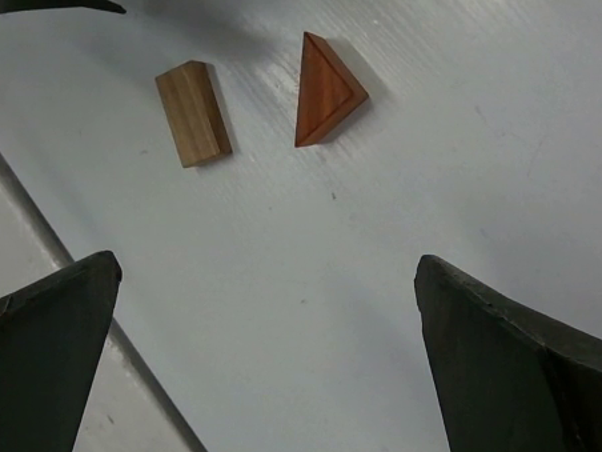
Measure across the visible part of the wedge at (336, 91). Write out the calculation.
Real size ≈ 3.8 cm
Edge pixels: (298, 89), (368, 94)
Apparent size = √((368 - 298)² + (94 - 89)²) = 70 px
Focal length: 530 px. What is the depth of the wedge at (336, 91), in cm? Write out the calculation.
Depth = focal length × real size / apparent size = 530 × 3.8 / 70 = 28.8 cm
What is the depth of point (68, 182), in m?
0.389
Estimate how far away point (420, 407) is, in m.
0.299
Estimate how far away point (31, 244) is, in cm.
40.9
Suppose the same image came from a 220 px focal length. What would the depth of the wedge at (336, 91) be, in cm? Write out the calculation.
Depth = focal length × real size / apparent size = 220 × 3.8 / 70 = 11.9 cm
